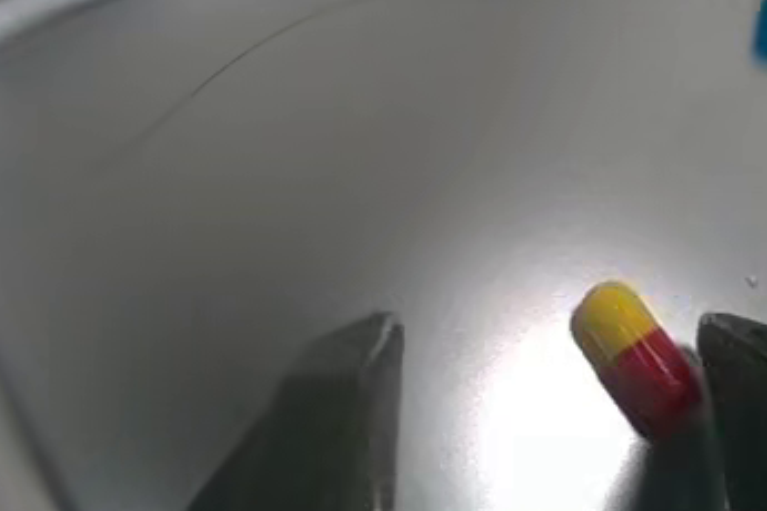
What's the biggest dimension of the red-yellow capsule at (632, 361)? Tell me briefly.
19 millimetres.

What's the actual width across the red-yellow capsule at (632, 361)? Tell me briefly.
Looks like 10 millimetres.

